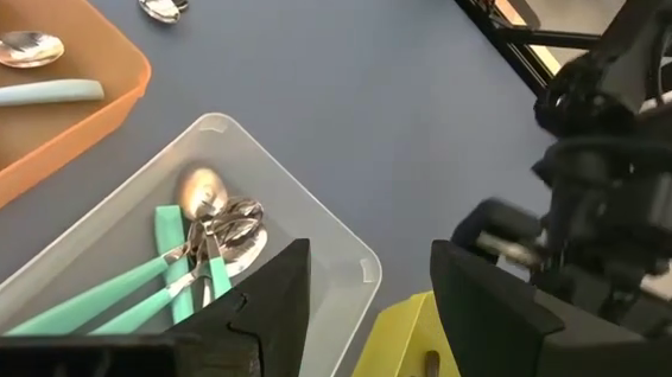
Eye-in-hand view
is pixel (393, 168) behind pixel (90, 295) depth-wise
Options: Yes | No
Yes
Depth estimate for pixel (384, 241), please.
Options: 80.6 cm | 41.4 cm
41.4 cm
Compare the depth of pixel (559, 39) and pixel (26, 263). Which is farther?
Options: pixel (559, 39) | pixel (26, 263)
pixel (559, 39)
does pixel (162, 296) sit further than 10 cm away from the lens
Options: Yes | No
Yes
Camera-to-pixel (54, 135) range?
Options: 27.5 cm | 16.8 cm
27.5 cm
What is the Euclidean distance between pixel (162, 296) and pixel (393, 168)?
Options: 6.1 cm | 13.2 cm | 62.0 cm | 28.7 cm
28.7 cm
